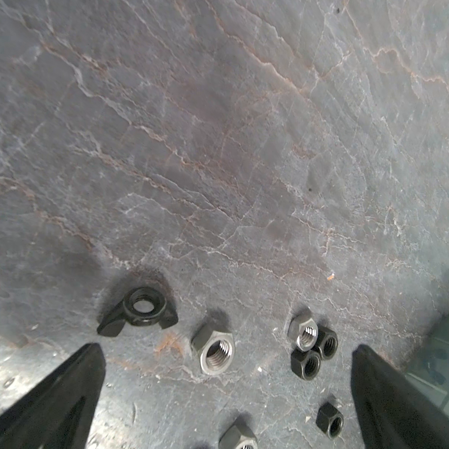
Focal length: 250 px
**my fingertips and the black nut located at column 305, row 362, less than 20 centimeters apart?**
Yep

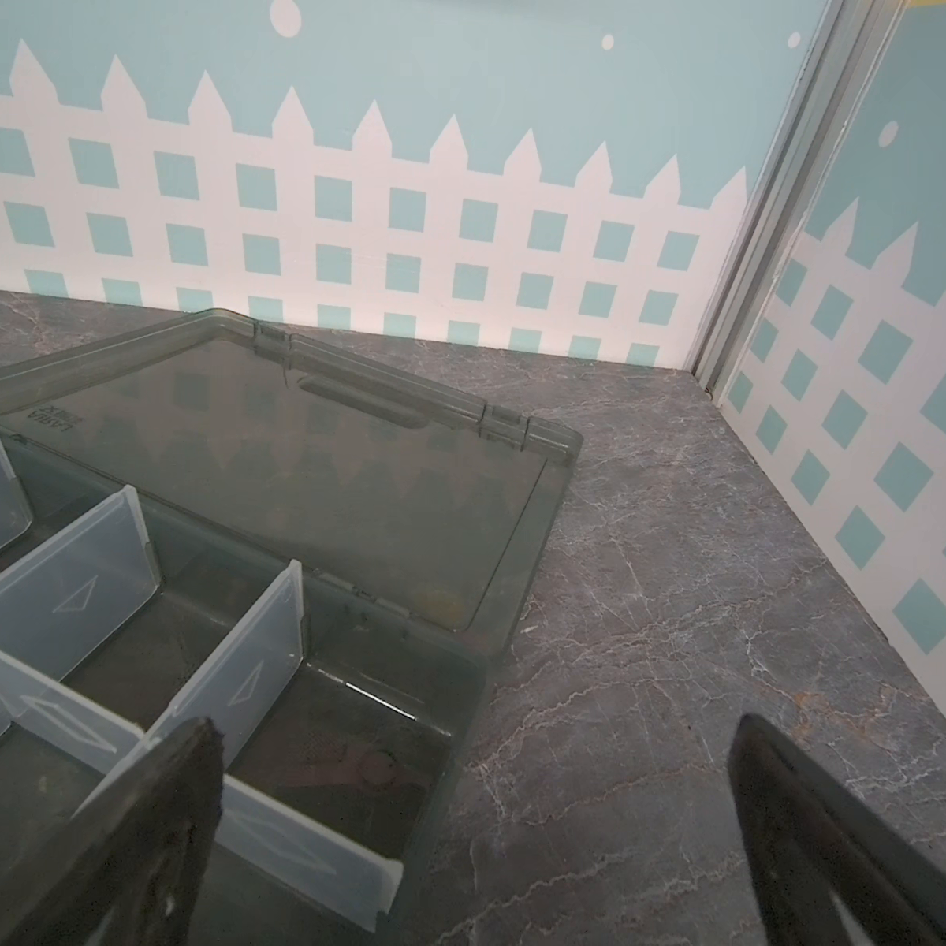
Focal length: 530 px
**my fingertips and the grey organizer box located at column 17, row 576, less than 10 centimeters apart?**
Nope

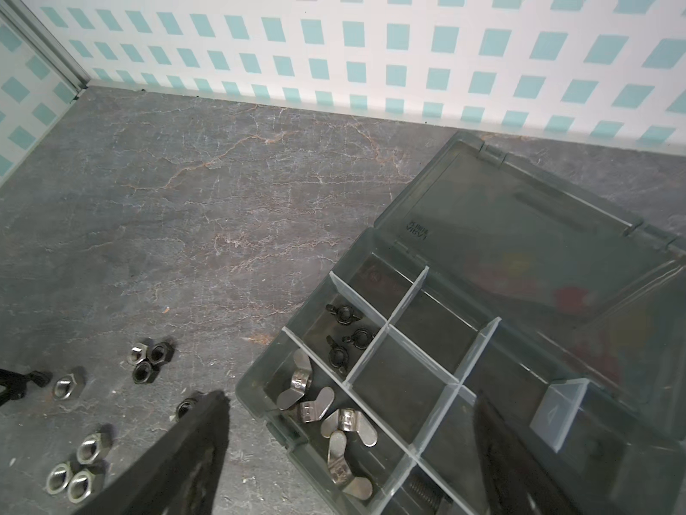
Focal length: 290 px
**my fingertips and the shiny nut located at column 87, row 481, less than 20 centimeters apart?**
Nope

